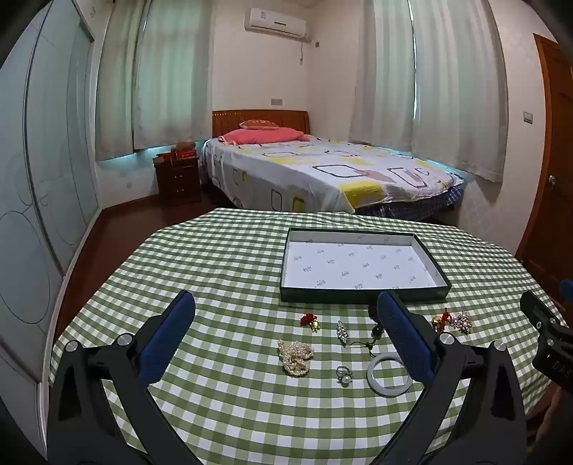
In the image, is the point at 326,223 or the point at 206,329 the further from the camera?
the point at 326,223

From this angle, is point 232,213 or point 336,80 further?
point 336,80

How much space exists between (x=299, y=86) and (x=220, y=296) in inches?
123.49

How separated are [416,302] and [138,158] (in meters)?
2.617

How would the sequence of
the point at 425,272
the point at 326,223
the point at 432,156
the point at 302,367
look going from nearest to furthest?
the point at 302,367, the point at 425,272, the point at 326,223, the point at 432,156

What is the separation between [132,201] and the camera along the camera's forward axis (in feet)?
6.757

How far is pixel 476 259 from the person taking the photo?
45.0 centimetres

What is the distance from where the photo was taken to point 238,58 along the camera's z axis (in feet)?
6.687

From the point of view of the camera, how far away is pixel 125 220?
179.2cm

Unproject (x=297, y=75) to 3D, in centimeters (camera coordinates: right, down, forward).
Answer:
(14.6, -217.2, 252.9)

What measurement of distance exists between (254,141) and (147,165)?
4.026 feet

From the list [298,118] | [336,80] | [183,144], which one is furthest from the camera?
[298,118]

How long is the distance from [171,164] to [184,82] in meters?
0.963

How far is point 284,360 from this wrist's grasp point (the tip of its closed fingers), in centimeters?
18.1

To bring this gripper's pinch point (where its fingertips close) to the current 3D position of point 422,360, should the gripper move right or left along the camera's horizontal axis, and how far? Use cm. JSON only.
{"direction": "right", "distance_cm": 5.1}

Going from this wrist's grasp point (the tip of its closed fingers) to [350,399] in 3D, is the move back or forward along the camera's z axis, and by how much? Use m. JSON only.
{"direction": "forward", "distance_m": 0.073}

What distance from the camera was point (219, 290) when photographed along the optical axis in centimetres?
38.2

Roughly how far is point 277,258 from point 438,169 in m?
1.653

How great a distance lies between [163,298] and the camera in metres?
0.348

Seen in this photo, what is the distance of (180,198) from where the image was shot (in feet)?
6.780

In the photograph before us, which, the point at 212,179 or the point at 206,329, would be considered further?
the point at 212,179

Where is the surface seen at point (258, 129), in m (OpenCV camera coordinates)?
(-0.305, -1.095, 2.196)

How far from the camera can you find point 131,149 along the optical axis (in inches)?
68.92

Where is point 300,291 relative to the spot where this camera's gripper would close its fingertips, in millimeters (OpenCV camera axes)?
(22, 63, 215)

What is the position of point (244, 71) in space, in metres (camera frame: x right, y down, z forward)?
(-0.529, -1.969, 2.163)

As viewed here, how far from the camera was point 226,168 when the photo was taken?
1648 mm

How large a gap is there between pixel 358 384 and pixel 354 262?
0.912 feet
